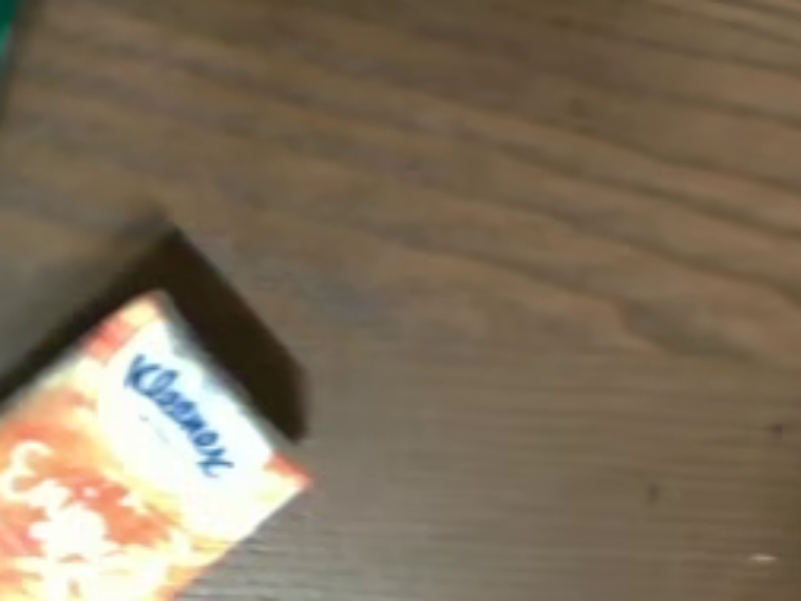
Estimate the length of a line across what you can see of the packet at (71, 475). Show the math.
Physical size ≈ 5.1 cm
Edge pixels: (11, 405), (173, 595)
Size in the image = √((173 − 11)² + (595 − 405)²) = 250 px
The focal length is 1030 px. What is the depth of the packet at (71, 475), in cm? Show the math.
Distance from the camera = focal length × physical size ÷ size in the image = 1030 × 5.1 ÷ 250 = 21.0 cm
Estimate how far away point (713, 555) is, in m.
0.271
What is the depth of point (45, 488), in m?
0.202
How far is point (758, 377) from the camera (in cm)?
26.8
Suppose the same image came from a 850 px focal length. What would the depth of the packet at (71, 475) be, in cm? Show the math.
Distance from the camera = focal length × physical size ÷ size in the image = 850 × 5.1 ÷ 250 = 17.3 cm
